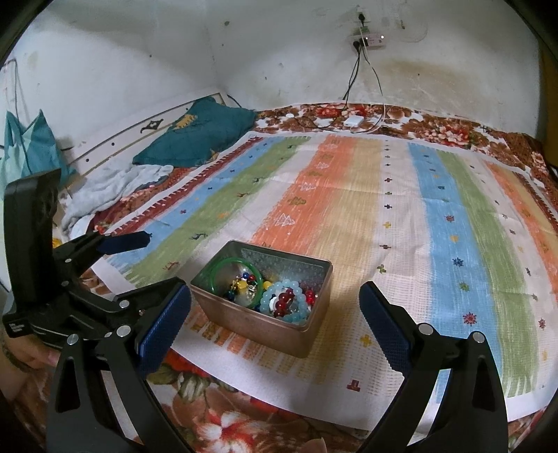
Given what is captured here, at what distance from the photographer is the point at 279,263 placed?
0.882 feet

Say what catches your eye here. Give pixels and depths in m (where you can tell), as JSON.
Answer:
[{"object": "green bangle", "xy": [217, 268]}, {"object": "pale blue bead bracelet", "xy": [291, 315]}, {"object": "copper-coloured metal tin", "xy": [254, 322], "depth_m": 0.194}, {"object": "dark red bead bracelet", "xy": [284, 298]}, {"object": "teal cushion", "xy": [199, 136], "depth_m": 0.812}, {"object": "striped mat", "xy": [366, 195], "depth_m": 0.438}]

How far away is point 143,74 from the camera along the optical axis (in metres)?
0.736

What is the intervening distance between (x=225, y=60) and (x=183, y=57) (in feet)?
0.968

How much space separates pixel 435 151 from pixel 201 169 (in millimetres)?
866

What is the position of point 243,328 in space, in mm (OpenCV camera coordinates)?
(-38, 111, 217)

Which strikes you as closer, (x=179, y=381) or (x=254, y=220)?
(x=179, y=381)

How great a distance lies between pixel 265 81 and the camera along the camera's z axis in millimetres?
1086

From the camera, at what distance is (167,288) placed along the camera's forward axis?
126 millimetres

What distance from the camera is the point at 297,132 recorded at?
890mm

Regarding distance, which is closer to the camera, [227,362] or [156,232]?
[227,362]

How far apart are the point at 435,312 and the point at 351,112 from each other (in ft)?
3.415

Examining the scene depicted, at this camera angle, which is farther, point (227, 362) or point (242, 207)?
point (242, 207)

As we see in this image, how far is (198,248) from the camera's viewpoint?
0.376m

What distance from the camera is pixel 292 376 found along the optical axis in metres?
0.186

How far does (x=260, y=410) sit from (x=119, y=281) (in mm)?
328

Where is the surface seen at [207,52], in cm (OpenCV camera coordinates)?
(-47.4, -118.5, 102.5)

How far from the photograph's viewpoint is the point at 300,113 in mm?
1051
